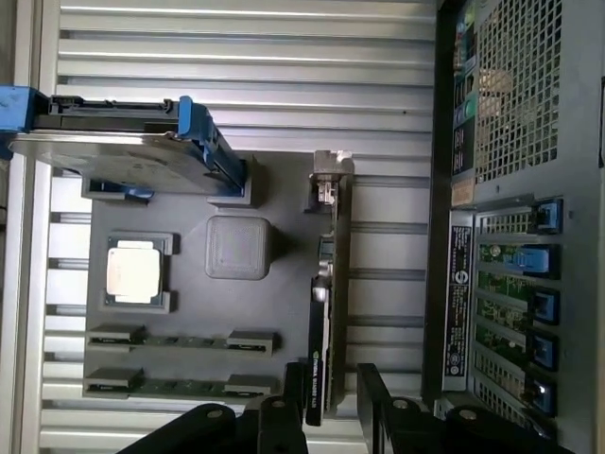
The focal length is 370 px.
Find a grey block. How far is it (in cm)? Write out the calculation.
Location: (235, 245)
Edges: (205, 246), (270, 249)
Size in pixels = sqrt((270 - 205)^2 + (249 - 246)^2) = 65 px
True size ≈ 3.0 cm
Distance from the camera = focal length * true size / size in pixels = 370 * 3.0 / 65 = 17.1 cm
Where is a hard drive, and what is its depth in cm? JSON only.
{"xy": [113, 146], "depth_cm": 16.9}
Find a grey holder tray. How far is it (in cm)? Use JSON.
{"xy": [284, 284], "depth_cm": 30.9}
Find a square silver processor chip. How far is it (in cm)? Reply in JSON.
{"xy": [133, 270], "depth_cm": 29.4}
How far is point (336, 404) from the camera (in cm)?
27.9
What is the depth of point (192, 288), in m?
0.308
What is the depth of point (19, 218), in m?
0.318
